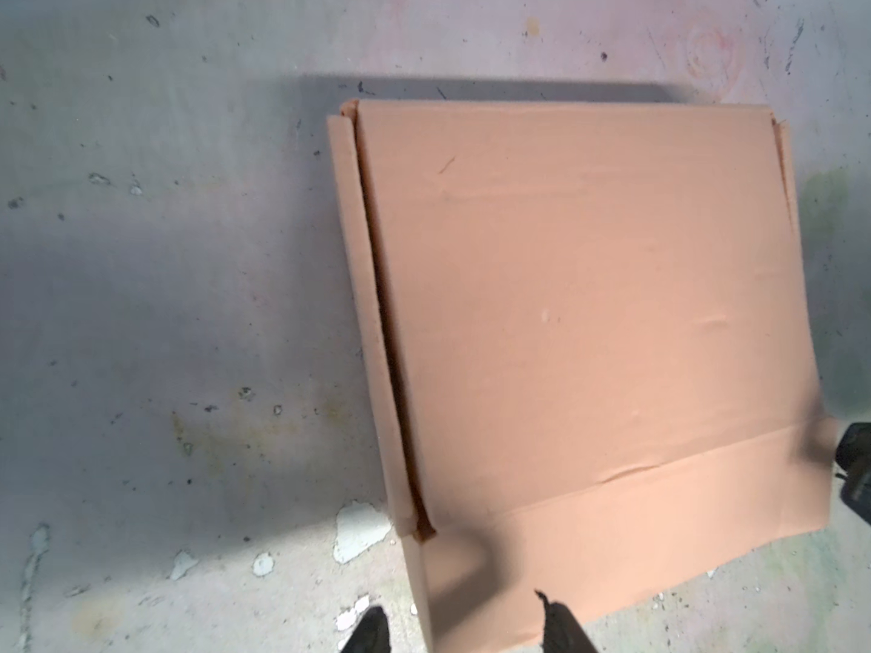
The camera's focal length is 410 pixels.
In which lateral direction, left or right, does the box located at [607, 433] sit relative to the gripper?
right
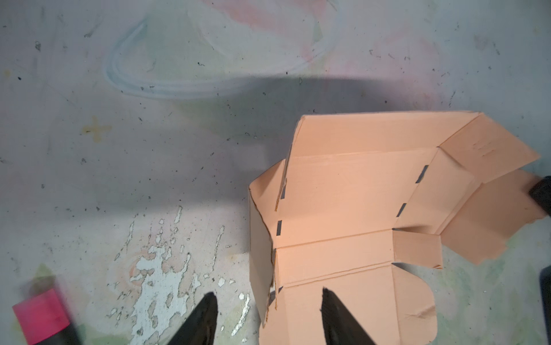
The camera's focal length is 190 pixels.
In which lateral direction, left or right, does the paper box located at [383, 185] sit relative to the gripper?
right
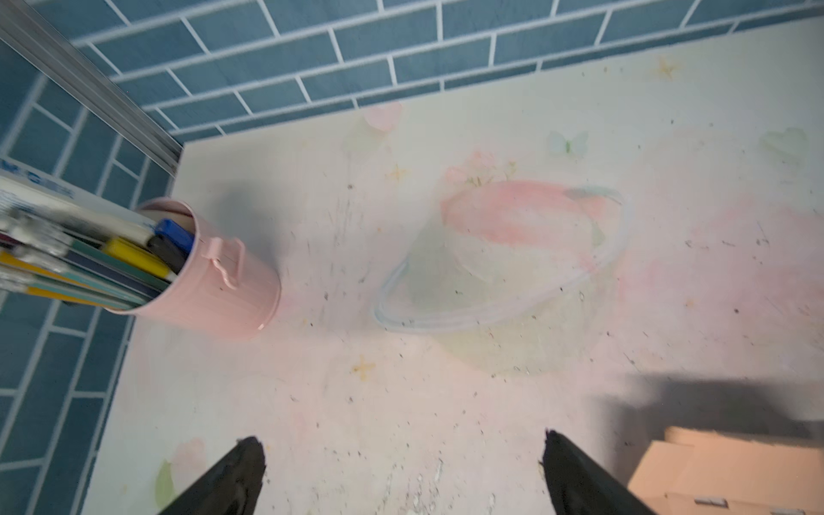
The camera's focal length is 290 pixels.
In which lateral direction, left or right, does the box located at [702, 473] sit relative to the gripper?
right
